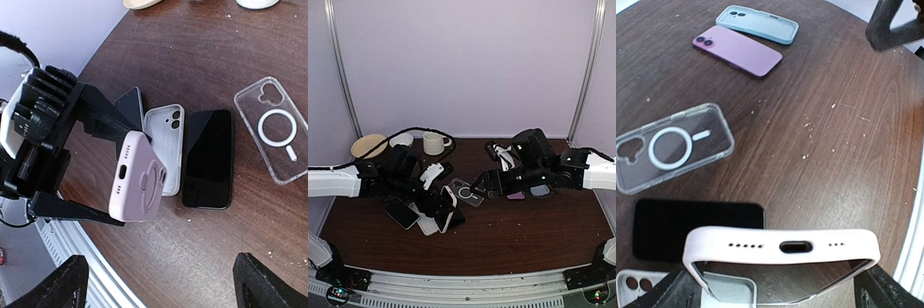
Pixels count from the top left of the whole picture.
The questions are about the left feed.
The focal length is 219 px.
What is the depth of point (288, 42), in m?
0.291
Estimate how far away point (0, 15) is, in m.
0.395
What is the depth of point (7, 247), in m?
0.553
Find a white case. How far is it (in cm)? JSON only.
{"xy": [165, 138], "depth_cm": 35.9}
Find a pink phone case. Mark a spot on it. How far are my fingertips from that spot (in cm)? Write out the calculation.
Where the fingertips would meet: pixel (159, 268), depth ~ 9.2 cm
Pink phone case: pixel (140, 176), depth ~ 17.7 cm
Ahead = object depth - fingertip depth = 17.7 - 9.2 = 8.5 cm
Right of the fingertips ~ -1.4 cm
Down from the fingertips ~ -3.5 cm
Distance = sqrt(ahead**2 + right**2 + down**2) = sqrt(8.5**2 + (-1.4)**2 + (-3.5)**2) = 9.3 cm
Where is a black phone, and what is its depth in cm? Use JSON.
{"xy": [208, 160], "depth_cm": 30.3}
